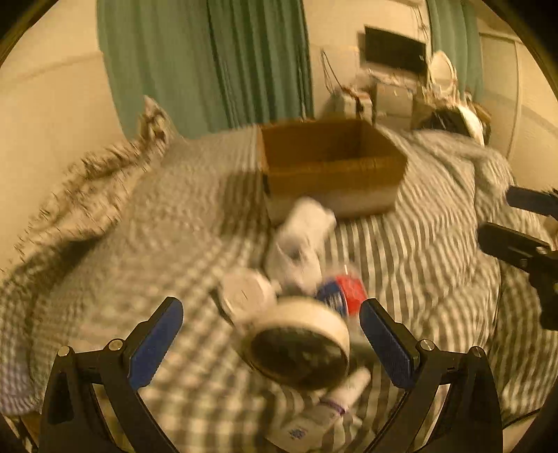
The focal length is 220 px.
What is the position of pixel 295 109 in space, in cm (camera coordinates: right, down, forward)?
(26.9, -136.5, 197.8)

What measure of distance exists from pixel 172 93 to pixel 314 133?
1.111m

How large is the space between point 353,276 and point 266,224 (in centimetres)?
17.0

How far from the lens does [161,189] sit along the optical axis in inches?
14.95

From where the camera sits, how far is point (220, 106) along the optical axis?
5.905 feet

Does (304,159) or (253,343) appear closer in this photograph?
(253,343)

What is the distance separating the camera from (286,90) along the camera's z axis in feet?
6.037

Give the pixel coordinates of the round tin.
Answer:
(296, 343)

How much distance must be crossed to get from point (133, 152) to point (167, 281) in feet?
1.771

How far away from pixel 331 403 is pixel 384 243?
0.739ft

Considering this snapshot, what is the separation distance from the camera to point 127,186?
0.412 metres

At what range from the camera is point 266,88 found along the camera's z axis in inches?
71.78

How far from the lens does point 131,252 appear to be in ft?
0.766

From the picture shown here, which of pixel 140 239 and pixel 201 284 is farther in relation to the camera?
pixel 140 239

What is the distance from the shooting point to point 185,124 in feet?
3.830

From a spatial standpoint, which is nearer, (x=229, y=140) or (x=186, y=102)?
(x=229, y=140)

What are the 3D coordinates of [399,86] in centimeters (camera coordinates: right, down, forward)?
(115.9, -136.7, 130.2)

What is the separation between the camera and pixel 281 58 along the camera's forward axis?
159.4 centimetres
